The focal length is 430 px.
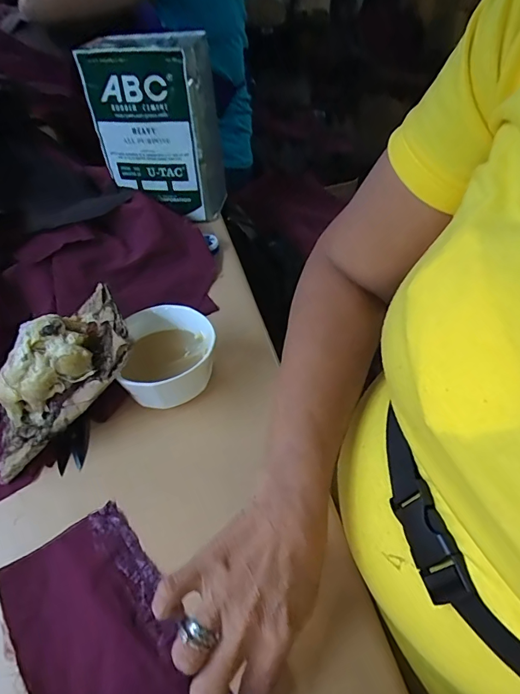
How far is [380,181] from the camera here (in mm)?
289

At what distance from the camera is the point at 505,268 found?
6.72 inches

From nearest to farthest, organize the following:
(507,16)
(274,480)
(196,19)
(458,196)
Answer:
(507,16), (458,196), (274,480), (196,19)

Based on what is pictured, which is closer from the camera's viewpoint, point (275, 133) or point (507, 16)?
point (507, 16)

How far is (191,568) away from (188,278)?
14.88 inches

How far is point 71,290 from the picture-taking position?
1.658ft

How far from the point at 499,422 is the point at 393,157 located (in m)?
0.173

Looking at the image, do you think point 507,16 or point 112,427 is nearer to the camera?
point 507,16

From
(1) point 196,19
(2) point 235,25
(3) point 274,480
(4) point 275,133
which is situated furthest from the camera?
(4) point 275,133

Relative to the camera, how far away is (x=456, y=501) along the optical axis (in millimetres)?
198

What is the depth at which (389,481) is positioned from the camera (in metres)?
0.261

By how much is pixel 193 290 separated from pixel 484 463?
0.419 meters

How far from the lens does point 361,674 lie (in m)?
0.266

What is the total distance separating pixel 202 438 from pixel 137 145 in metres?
0.418

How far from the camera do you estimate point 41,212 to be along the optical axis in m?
0.550

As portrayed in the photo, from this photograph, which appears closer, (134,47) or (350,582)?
(350,582)

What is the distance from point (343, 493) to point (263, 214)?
87.6cm

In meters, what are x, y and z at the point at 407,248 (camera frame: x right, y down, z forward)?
(0.097, -0.064, 0.281)

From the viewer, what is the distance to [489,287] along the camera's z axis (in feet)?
0.572

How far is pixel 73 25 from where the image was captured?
2.277 ft

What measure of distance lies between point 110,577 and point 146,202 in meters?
0.473

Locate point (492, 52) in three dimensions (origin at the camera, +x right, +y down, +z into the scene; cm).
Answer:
(11.0, -13.9, 20.1)

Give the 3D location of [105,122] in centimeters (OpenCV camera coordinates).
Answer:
(-20.6, -30.0, 56.9)
